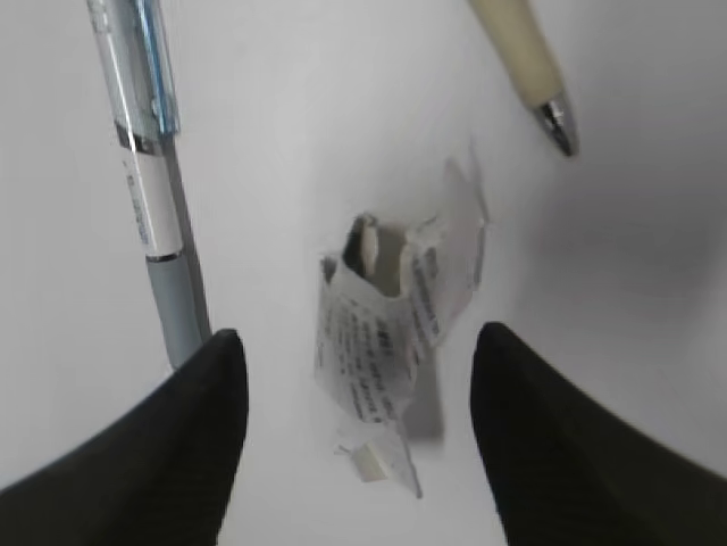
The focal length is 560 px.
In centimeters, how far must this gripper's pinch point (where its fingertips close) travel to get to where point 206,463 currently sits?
3.9

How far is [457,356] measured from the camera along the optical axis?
17.7 cm

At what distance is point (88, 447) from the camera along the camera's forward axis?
0.251 feet

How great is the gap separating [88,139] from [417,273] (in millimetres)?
107

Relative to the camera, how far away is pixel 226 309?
0.593ft

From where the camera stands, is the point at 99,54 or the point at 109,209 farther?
the point at 109,209

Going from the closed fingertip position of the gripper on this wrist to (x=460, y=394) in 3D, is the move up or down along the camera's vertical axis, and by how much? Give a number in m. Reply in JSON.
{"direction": "down", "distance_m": 0.021}

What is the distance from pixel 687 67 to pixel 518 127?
42mm

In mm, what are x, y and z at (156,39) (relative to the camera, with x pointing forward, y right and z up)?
(152, -57, 58)

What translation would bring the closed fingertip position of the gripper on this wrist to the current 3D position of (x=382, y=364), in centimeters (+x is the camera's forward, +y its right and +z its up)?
(1.3, 0.5, -0.1)

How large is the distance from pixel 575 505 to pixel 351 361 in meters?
0.077

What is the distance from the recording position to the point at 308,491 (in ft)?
0.670

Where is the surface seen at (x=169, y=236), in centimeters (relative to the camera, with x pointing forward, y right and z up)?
(16.5, -5.8, 0.5)

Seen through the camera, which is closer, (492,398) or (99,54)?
(492,398)

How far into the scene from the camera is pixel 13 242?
182mm

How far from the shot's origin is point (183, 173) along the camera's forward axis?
16.6 centimetres

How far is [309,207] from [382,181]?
0.023 m

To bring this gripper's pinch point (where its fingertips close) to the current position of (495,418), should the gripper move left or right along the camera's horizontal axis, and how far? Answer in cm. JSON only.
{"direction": "right", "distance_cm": 2.5}

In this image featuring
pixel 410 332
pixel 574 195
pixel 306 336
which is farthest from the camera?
pixel 306 336

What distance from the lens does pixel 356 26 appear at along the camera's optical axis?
0.146 meters

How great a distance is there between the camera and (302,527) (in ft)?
0.691

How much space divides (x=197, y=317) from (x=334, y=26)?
97 mm

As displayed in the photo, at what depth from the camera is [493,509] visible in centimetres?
19.7

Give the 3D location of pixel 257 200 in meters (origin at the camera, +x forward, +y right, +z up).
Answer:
(0.166, -0.032, 0.015)

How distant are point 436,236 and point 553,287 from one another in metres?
0.050

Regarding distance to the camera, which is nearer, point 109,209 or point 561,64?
point 561,64

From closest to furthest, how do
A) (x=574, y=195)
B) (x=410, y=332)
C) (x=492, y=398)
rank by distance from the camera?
1. (x=492, y=398)
2. (x=410, y=332)
3. (x=574, y=195)
